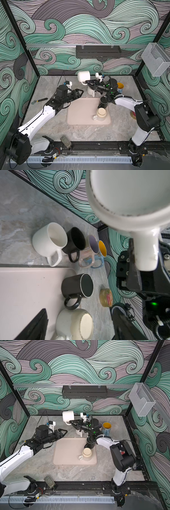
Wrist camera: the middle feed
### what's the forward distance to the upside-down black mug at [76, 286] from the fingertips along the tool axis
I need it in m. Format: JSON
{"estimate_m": 0.184}

